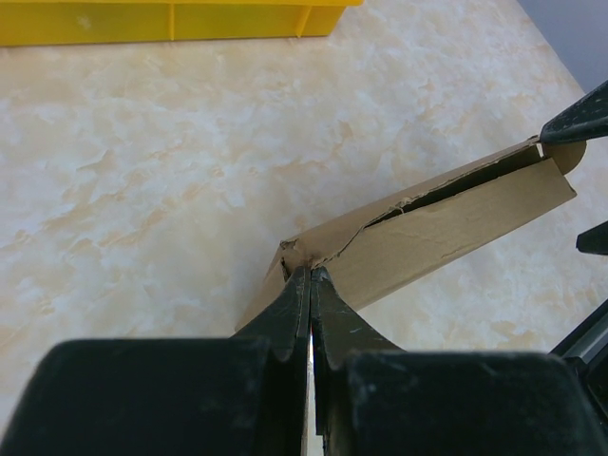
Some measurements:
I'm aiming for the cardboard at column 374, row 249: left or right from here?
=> right
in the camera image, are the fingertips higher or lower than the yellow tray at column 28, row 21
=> lower
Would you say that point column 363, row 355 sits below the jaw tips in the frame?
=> yes
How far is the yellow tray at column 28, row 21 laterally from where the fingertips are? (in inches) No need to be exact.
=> left 8
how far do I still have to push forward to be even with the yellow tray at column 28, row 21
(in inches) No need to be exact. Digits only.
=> 8
